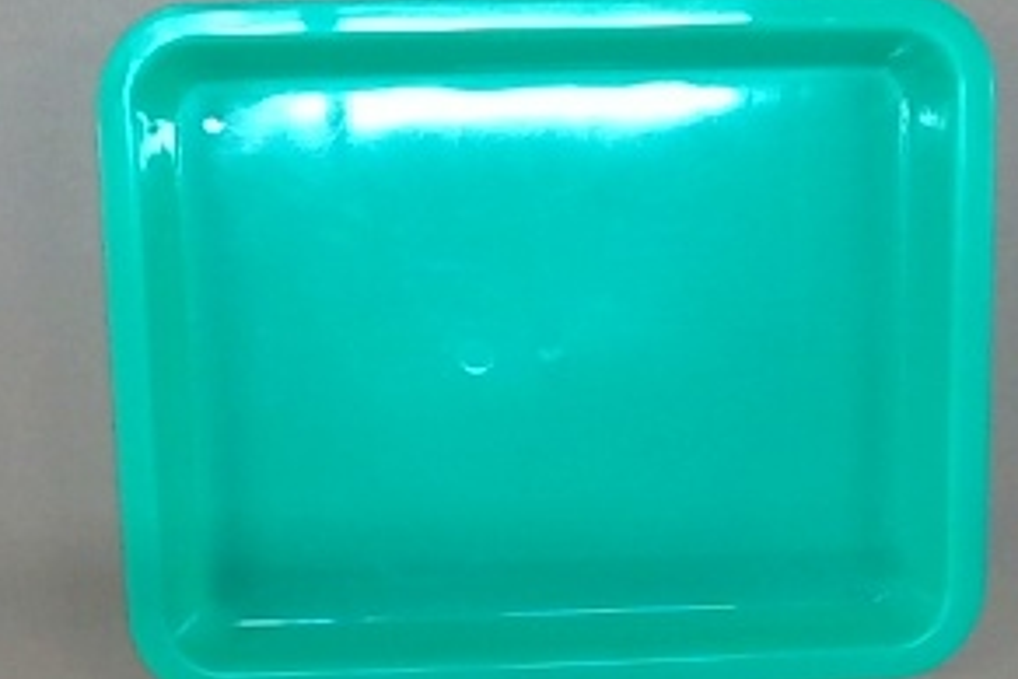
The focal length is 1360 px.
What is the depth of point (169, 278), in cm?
51.4
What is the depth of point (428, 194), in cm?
52.9
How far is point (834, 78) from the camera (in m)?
0.530
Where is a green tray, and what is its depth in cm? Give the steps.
Position in the image: (554, 330)
Edge pixels: (113, 358), (987, 332)
Apparent span = √((987 - 113)² + (358 - 332)²) = 874 px
Actual span ≈ 33.1 cm
Distance from the camera = focal length · actual span / apparent span = 1360 · 33.1 / 874 = 51.5 cm
